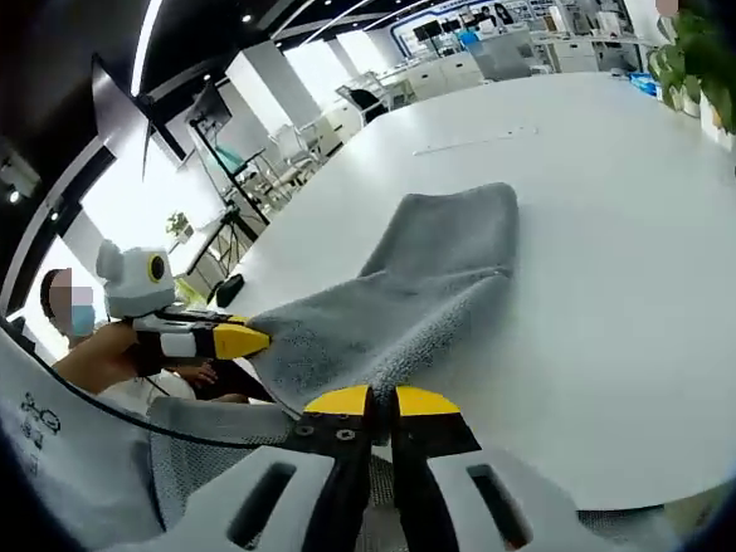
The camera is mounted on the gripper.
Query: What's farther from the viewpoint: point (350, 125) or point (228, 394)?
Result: point (350, 125)
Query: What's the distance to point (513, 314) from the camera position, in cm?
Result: 22.3
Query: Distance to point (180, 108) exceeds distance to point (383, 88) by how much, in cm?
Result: 82.2
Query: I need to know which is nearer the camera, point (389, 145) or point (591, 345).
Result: point (591, 345)
